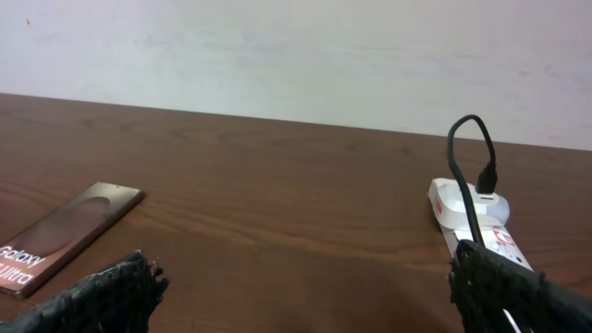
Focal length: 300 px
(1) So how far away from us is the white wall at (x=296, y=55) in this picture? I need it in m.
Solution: 0.537
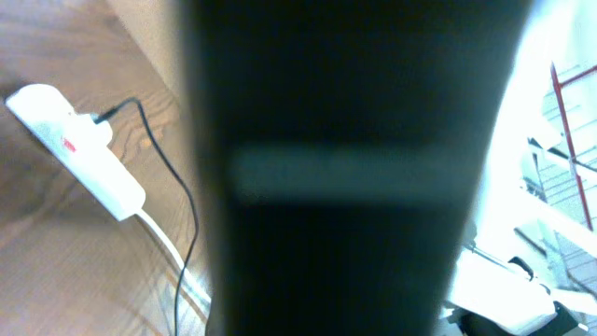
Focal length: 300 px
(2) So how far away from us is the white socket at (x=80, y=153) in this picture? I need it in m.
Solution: 0.392
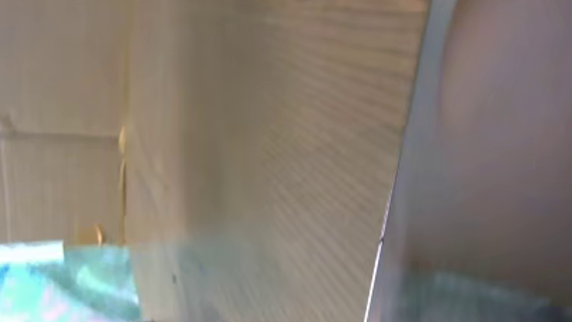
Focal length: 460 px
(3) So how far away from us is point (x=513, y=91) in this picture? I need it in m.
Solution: 0.085
